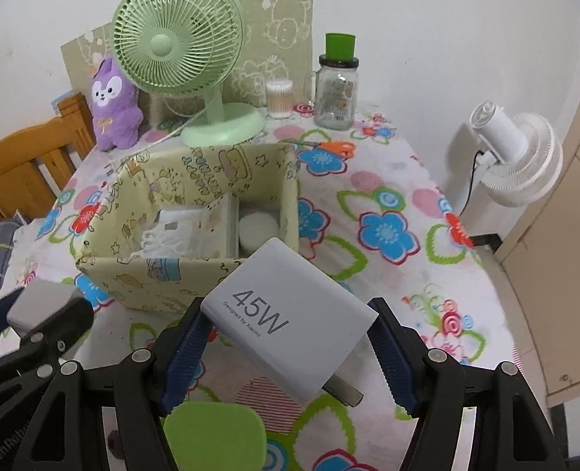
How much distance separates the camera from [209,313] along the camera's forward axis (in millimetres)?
97

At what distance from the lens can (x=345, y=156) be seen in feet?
1.38

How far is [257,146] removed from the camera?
0.890 ft

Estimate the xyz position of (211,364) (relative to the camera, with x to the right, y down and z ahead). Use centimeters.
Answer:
(-7.3, 12.1, 22.1)

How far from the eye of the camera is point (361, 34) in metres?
0.45

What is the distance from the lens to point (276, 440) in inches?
6.95

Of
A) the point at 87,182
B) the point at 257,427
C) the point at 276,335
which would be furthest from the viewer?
the point at 87,182

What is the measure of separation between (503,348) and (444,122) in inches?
25.39

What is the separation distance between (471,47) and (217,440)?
34.73 inches

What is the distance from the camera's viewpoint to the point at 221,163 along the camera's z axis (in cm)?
28.4

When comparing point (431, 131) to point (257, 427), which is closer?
point (257, 427)

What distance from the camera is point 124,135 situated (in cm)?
46.0

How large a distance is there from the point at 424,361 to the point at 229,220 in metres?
0.24

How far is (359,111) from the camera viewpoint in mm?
544

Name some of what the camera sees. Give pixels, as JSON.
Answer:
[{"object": "plain charger", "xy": [42, 300]}]

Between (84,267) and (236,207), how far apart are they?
18.1 cm

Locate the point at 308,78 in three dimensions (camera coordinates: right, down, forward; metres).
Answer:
(0.041, -0.352, 0.525)

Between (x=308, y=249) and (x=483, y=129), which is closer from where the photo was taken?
(x=308, y=249)
